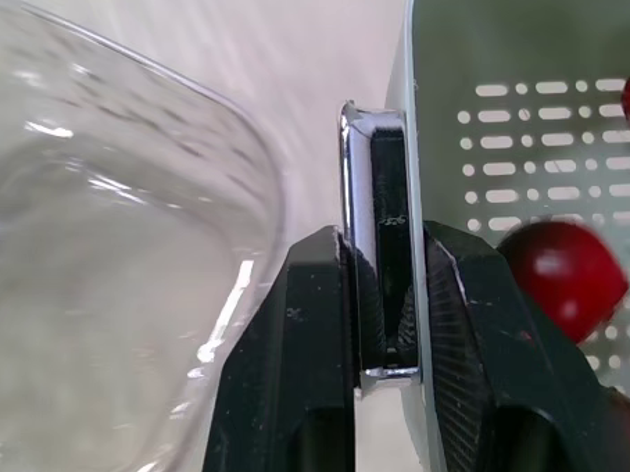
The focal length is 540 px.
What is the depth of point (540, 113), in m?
0.146
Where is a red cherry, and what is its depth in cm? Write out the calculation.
Position in the image: (564, 267)
Opposite edges: (525, 227), (610, 316)
Apparent span = √((610 - 525)² + (316 - 227)²) = 123 px
True span ≈ 2.9 cm
Distance from the camera = focal length · true span / apparent span = 540 · 2.9 / 123 = 12.7 cm
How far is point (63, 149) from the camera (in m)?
0.226
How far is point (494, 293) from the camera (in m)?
0.068
